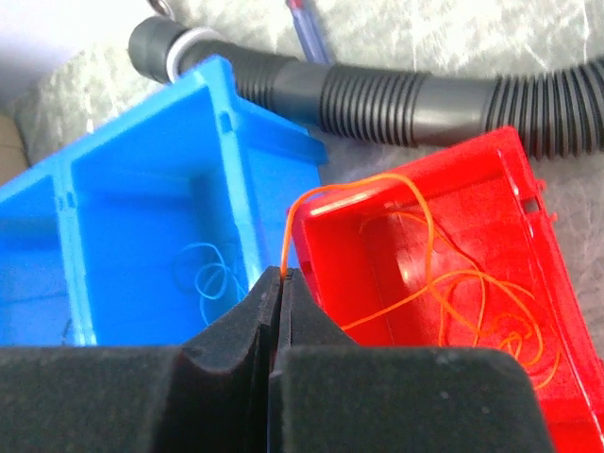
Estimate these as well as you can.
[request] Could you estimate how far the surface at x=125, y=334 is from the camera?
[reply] 280 mm
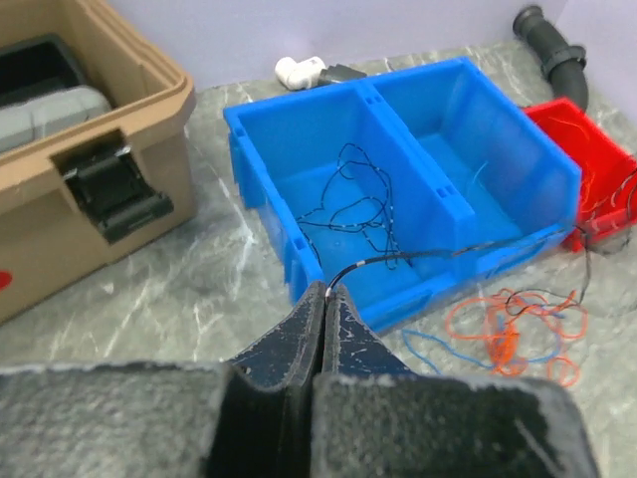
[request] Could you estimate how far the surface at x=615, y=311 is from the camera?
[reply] 456 mm
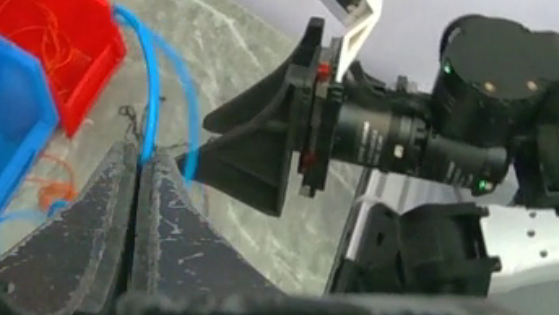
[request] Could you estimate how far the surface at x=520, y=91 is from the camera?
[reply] 390 mm
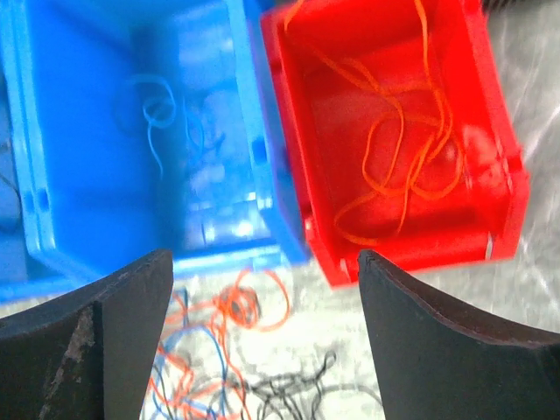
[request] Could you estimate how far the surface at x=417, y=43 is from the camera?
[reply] 277 mm
